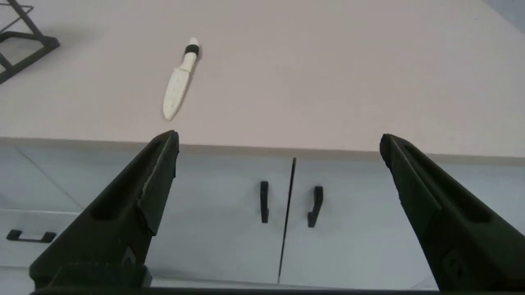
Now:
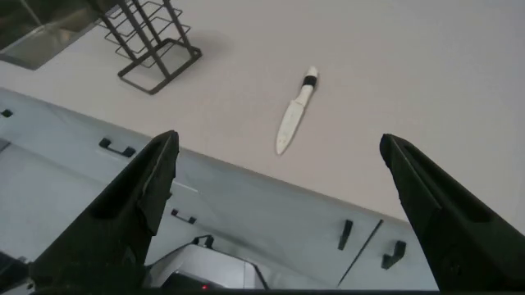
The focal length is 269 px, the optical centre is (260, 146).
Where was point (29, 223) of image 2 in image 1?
out of view
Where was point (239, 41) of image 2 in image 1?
[107, 28]
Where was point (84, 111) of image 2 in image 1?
out of view
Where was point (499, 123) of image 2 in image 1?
[365, 57]
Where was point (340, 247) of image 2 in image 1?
[264, 220]
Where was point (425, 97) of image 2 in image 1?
[303, 48]
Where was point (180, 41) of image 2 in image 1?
[28, 33]
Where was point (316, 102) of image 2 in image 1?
[202, 67]
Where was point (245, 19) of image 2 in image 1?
[112, 9]
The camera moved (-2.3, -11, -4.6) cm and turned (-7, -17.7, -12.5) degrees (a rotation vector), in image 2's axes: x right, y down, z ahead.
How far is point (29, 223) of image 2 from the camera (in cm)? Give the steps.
In image 1: out of view, so can't triangulate
Depth by eye ≈ 138.3 cm
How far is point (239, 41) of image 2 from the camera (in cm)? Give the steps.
In image 1: (107, 28)
Lens distortion: small
Corrected for the turn = (107, 28) rotated by (7, 17.7, 12.5) degrees = (227, -20)
Shift in y = -20 − 41 = -61 px
Pixels from centre = -20 − 146 = -166 px
Depth = (focal length × move down − pixels from centre × move ahead) ÷ shift = (269 × (-11) − (-166) × (-4.6)) ÷ (-61) = (-2959 − 763.6) ÷ (-61) = -3722.6 ÷ (-61) = 61.0 cm
